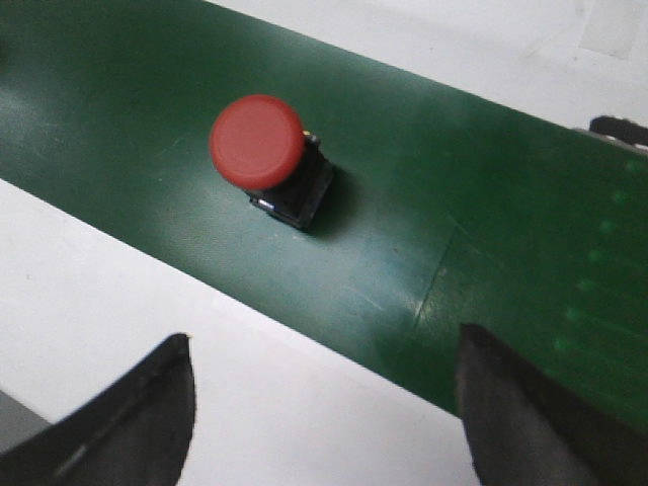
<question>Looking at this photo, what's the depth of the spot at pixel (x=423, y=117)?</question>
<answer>25.6cm</answer>
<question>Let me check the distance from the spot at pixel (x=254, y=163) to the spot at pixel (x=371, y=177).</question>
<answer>8.7cm</answer>
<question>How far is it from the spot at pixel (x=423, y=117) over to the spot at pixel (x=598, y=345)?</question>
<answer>13.4cm</answer>
